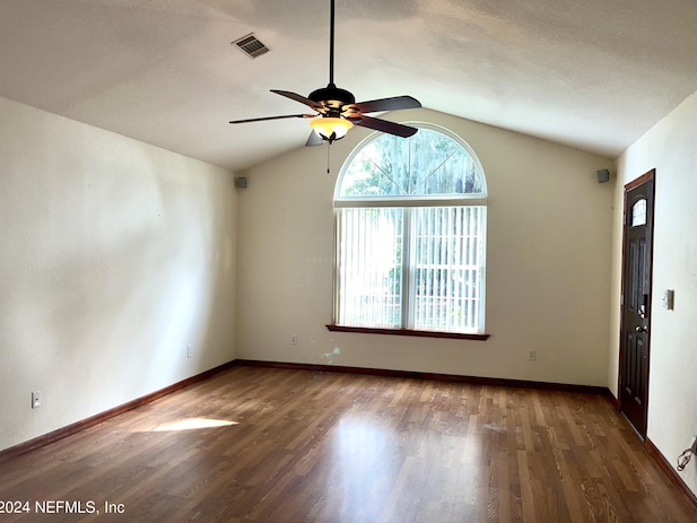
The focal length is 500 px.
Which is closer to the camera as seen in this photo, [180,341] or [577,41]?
[577,41]

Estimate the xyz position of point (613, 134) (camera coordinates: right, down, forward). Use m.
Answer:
(2.26, -1.08, 4.27)

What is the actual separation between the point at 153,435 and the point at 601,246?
4.54 metres

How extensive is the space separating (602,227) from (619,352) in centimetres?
130

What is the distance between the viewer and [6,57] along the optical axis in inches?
112

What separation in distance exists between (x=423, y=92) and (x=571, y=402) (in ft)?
10.8

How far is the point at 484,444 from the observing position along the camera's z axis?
371 centimetres

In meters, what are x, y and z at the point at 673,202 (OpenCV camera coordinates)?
(2.13, -0.38, 3.28)

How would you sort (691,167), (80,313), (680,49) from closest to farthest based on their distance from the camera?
(680,49) < (691,167) < (80,313)

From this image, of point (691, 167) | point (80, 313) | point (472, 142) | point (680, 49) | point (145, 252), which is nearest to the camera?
point (680, 49)

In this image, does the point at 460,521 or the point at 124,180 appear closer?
the point at 460,521

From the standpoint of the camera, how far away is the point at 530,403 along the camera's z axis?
4.77 metres

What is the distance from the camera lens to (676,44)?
97.9 inches

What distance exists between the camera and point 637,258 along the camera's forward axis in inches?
164

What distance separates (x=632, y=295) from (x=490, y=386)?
69.7 inches

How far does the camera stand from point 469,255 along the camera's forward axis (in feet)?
18.1

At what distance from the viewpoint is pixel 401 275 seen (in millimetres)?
5750

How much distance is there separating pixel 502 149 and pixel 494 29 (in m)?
2.61

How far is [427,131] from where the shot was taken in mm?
5668

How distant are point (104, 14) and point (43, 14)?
29 centimetres

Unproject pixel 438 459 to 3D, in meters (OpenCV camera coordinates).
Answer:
(0.62, 1.35, 3.43)

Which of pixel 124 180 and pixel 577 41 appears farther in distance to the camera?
pixel 124 180

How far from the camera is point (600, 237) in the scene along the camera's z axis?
514 centimetres
